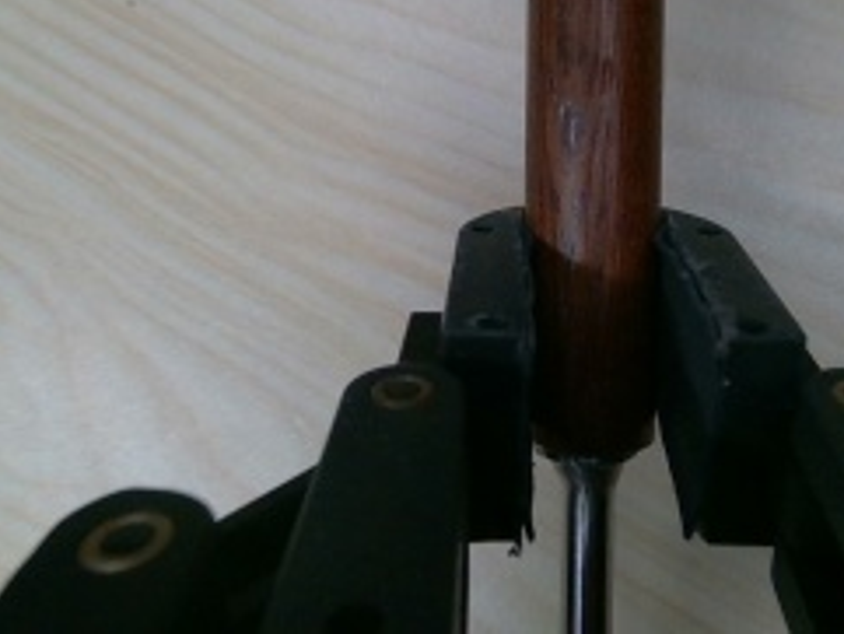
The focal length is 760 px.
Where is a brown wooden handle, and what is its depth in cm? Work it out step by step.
Pixel: (593, 89)
Opposite edges: (530, 124), (659, 126)
Apparent size = √((659 − 530)² + (126 − 124)²) = 129 px
Physical size ≈ 1.5 cm
Depth = focal length × physical size ÷ apparent size = 760 × 1.5 ÷ 129 = 8.8 cm
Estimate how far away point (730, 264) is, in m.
0.08
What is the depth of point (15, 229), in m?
0.16
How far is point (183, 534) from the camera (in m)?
0.06
